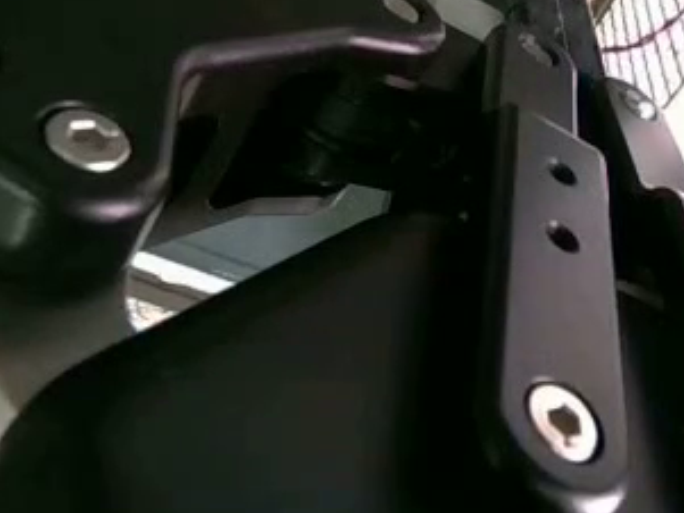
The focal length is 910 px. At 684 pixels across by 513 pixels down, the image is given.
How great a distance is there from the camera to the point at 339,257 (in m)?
0.09

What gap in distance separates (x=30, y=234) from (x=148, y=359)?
0.01 m

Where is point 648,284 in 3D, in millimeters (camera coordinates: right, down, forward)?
(36, 3, 105)

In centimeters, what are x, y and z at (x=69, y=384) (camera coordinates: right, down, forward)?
(-1.9, 0.9, 6.7)

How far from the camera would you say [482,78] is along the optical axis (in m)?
0.12

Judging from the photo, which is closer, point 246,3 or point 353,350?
point 353,350

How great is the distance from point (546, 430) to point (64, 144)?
4.5cm

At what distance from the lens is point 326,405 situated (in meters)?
0.07

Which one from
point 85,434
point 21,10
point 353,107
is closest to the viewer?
point 85,434

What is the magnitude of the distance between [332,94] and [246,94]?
0.049 ft

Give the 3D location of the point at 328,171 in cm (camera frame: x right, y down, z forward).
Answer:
(-0.2, -1.1, 11.3)

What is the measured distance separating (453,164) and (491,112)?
11 mm

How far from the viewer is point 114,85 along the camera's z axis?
3.28 inches

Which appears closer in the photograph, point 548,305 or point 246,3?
point 548,305

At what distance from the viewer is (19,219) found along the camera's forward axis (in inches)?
2.89

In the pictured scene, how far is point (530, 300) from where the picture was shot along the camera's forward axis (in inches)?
3.10

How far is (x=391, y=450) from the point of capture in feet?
0.24

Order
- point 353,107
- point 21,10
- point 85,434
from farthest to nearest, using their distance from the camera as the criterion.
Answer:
1. point 353,107
2. point 21,10
3. point 85,434

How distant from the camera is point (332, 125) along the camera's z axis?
0.370 ft

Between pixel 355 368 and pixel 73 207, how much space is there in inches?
1.02

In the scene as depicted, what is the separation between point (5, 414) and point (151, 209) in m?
0.02

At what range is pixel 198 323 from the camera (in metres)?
0.08
